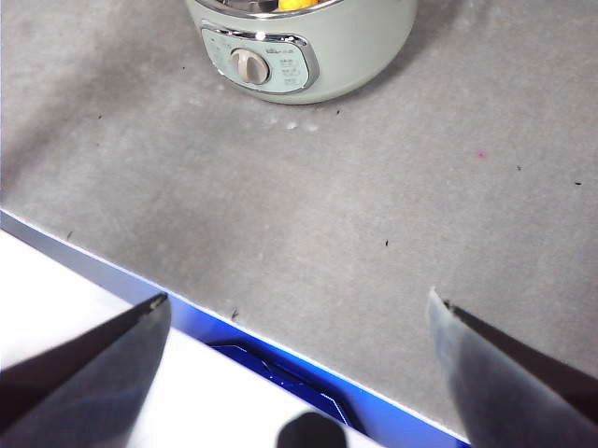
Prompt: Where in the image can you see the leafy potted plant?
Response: no leafy potted plant in this image

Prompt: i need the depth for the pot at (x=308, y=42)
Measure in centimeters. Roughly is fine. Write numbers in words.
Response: thirty-eight centimetres

